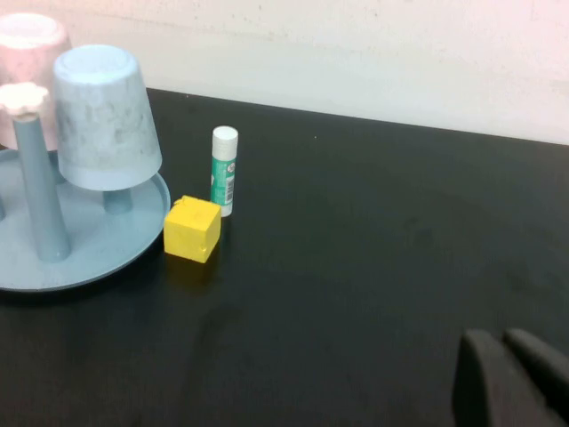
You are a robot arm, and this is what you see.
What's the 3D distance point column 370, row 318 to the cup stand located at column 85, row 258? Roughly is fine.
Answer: about 20cm
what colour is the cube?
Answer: yellow
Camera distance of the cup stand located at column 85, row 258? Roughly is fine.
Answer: about 37cm
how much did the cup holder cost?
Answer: Can't tell its price from the photo.
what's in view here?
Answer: A round stand holding upside-down cups, a glue stick and a small cube on a dark table, with part of the gripper at the edge.
